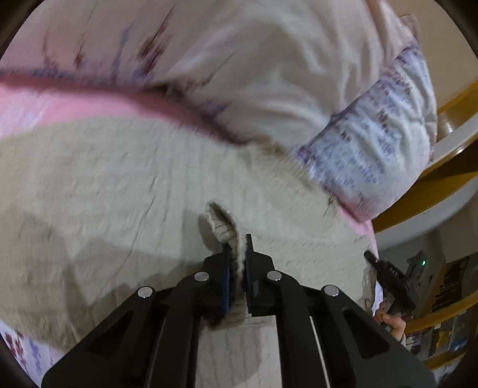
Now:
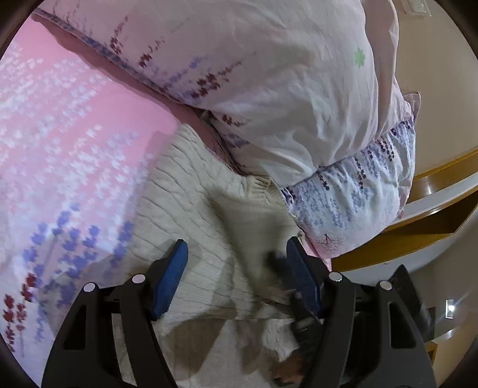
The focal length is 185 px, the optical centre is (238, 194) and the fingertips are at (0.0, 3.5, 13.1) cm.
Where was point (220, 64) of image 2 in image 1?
[152, 22]
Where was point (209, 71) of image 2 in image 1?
[145, 36]
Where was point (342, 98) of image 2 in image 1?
[323, 13]
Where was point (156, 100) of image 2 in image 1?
[109, 98]
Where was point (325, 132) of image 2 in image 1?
[319, 61]
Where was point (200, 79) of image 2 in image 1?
[140, 51]
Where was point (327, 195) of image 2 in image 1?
[351, 147]
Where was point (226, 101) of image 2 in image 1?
[178, 61]
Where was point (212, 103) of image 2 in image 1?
[165, 71]
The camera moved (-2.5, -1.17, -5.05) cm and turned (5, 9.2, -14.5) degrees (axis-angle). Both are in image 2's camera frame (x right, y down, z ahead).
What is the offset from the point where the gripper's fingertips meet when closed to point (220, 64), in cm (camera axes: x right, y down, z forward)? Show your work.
Match in image 1: (152, 22)
Lens distortion: too large to triangulate
Estimated depth ≈ 12.5 cm
Right of the camera ≈ -1.5 cm
Down from the camera ≈ -10.8 cm
Offset = (right, down, depth) − fingertips = (-1.5, -10.8, 12.5) − (0.0, 3.5, 13.1) = (-1.5, -14.3, -0.6) cm
Between the fingers? no
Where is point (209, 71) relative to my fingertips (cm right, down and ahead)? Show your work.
Match in image 1: (145, 36)
Lens distortion: too large to triangulate
Estimated depth ≈ 13.2 cm
Right of the camera ≈ -2.4 cm
Down from the camera ≈ -10.6 cm
Offset = (right, down, depth) − fingertips = (-2.4, -10.6, 13.2) − (0.0, 3.5, 13.1) = (-2.4, -14.1, 0.1) cm
Between the fingers? no
